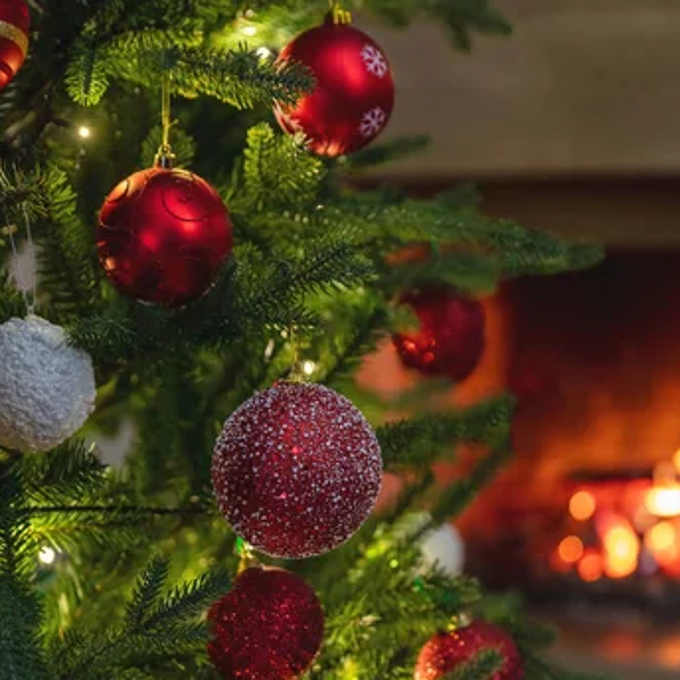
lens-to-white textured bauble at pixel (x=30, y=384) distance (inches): 33.9
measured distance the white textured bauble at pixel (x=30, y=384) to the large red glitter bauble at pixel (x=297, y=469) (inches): 5.0
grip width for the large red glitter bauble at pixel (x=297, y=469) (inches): 3.2
